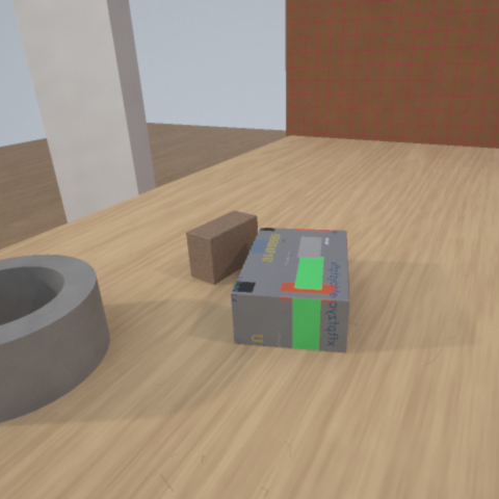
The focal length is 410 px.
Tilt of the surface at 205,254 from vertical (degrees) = 0
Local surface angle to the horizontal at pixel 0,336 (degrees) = 0
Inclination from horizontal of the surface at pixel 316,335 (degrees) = 90
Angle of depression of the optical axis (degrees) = 25
